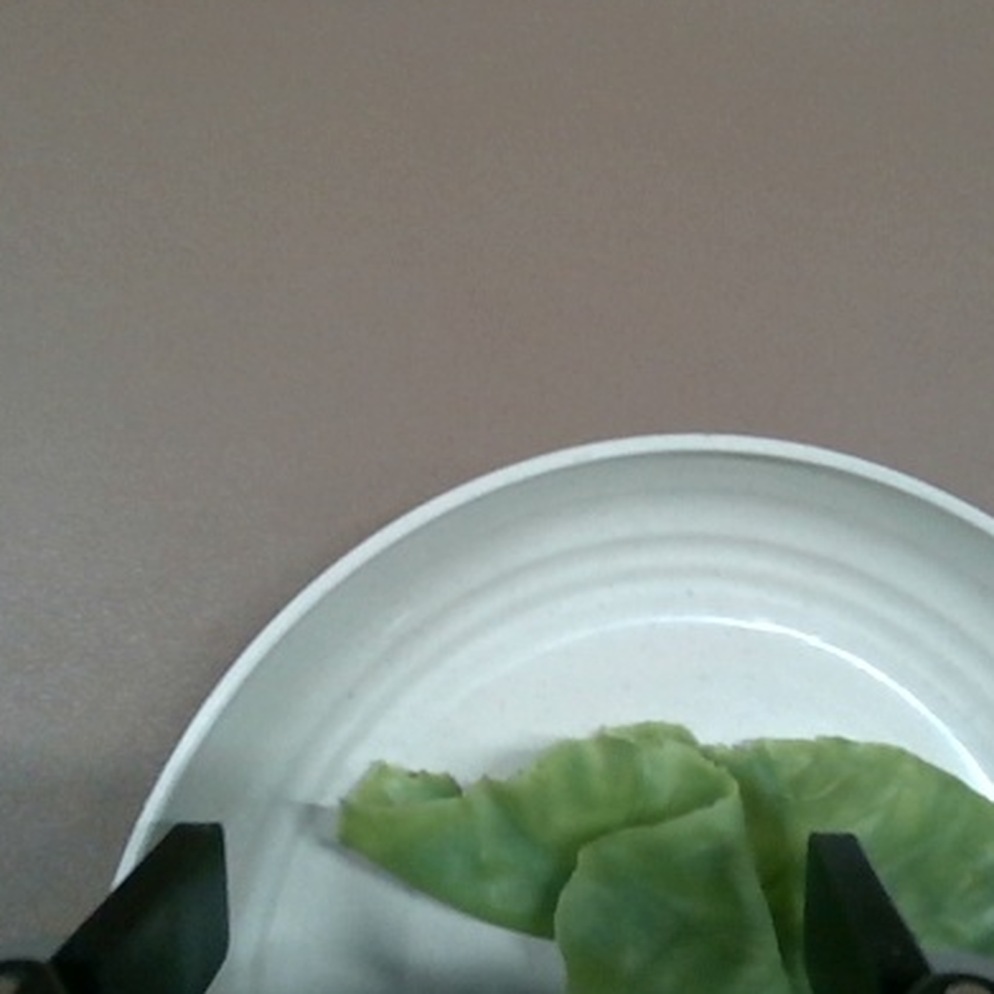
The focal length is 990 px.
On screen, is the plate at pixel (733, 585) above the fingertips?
yes

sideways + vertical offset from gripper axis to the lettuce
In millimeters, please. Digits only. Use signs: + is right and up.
20, 7

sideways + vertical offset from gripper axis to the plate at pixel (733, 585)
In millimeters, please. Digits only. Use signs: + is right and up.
40, 45

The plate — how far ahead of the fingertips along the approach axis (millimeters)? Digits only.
30

